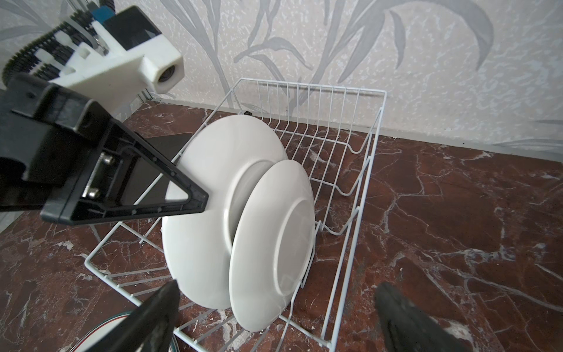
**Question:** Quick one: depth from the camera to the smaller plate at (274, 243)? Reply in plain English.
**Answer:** In this image, the depth of the smaller plate at (274, 243) is roughly 18.8 centimetres.

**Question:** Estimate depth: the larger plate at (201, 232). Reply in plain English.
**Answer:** Looking through the camera, the larger plate at (201, 232) is about 16.6 centimetres away.

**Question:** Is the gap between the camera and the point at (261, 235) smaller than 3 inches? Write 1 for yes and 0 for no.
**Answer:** 0

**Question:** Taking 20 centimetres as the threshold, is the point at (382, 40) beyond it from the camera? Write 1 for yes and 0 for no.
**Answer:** 1

